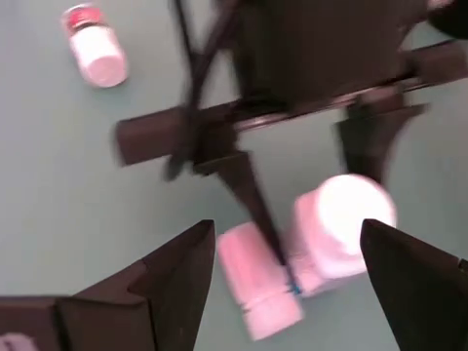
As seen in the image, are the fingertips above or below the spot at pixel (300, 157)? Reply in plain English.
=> In the image, the fingertips are below the spot at pixel (300, 157).
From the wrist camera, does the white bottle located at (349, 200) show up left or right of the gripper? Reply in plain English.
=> The white bottle located at (349, 200)? right.
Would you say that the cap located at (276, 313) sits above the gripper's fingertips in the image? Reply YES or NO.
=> NO.
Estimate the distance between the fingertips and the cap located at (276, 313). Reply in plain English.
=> Estimated at 0.084 m.
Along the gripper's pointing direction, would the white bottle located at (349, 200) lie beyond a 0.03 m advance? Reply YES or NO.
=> YES
